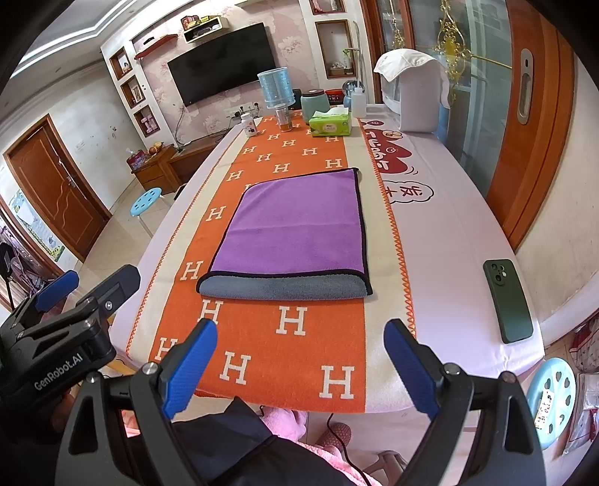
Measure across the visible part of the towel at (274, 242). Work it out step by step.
Real size ≈ 29.5 cm
Endpoints: (217, 249), (365, 232)
Apparent size = √((365 − 217)² + (249 − 232)²) = 149 px
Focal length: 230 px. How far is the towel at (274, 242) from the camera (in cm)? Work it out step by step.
Depth = focal length × real size ÷ apparent size = 230 × 29.5 ÷ 149 = 45.5 cm
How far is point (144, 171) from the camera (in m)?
2.10
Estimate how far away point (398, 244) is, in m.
0.38
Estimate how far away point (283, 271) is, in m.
0.39
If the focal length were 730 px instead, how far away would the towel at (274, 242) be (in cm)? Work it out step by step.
Depth = focal length × real size ÷ apparent size = 730 × 29.5 ÷ 149 = 144.5 cm
